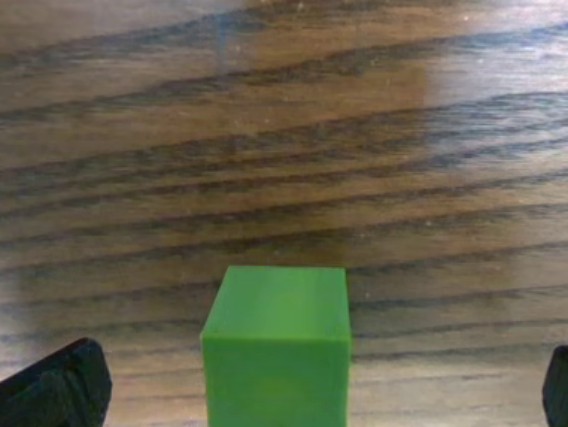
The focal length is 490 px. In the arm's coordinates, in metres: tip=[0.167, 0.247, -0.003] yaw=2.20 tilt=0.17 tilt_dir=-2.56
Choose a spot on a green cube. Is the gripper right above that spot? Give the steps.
Green cube: at (278, 357)
Going straight down, the gripper lands at: (325, 370)
Error right in the picture ≈ -0.009 m
Error up in the picture ≈ 0.011 m
Picture right, in the arm's axes = (cos(yaw), sin(yaw)) = (cos(2.20), sin(2.20)) = (-0.589, 0.808)
Picture up, in the arm's axes = (-sin(yaw), cos(yaw)) = (-0.808, -0.589)
Move = error right × picture right + error up × picture up = -0.009 × (-0.589, 0.808) + 0.011 × (-0.808, -0.589) = (-0.004, -0.014) m
New position = tip + move = (0.167, 0.247) + (-0.004, -0.014) = (0.163, 0.233) m
Length of the move = √((-0.004)² + (-0.014)²) = 0.015 m
Lined up (within 0.02 m)? 0.015 < 0.02, so yes
